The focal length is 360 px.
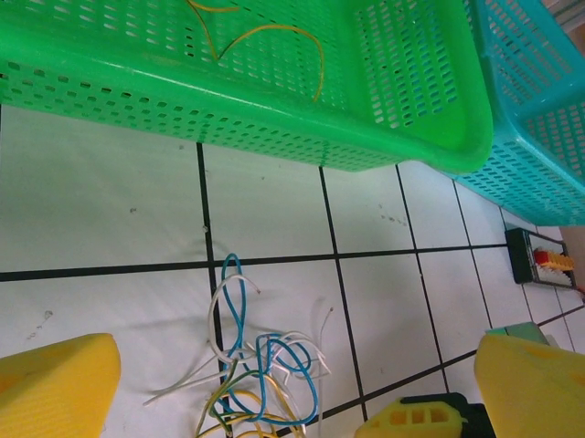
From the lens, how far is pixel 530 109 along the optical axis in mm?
557

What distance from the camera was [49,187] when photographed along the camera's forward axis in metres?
0.171

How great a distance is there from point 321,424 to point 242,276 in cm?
10.4

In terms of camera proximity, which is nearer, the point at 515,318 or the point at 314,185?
the point at 314,185

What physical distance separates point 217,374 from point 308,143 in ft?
0.451

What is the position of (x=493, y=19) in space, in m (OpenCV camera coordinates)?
(0.247, -0.247, 0.437)

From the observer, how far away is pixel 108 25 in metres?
0.206

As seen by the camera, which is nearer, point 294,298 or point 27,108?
point 27,108

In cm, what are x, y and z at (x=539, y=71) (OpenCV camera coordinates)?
(35.4, -21.3, 50.8)

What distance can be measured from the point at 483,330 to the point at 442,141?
0.700 ft

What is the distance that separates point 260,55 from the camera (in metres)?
0.272

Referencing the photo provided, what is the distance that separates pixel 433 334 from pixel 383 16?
285 mm

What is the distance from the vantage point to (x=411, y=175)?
35.7 centimetres

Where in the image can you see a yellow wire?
(275,26)

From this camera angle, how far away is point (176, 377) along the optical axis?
0.181 m

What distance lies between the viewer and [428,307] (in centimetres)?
31.7

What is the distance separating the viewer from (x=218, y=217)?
22.0 centimetres

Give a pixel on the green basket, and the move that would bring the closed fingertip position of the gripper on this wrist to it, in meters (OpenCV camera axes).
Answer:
(184, 91), offset (-0.036, -0.076, 0.023)

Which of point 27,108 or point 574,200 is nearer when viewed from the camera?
point 27,108
